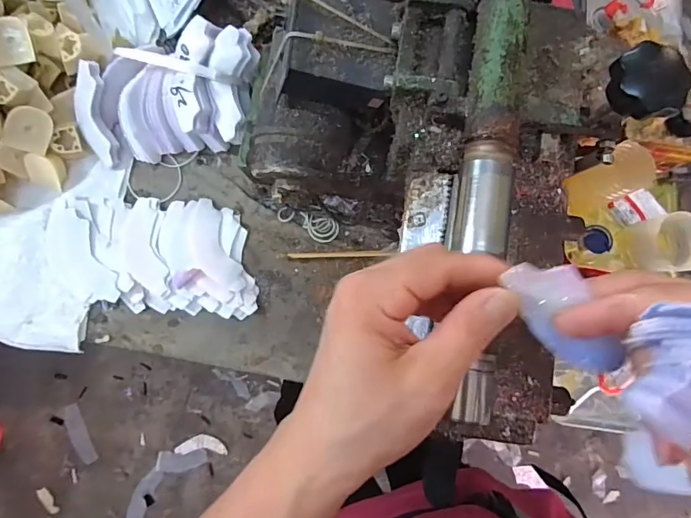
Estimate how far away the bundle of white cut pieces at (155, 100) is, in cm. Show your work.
Edges: (73, 94), (250, 94)
Actual size: about 20.1 cm
Size in the image = 250 - 73 = 177 px
Focal length: about 440 px
Depth = focal length * actual size / size in the image = 440 * 20.1 / 177 = 50.0 cm
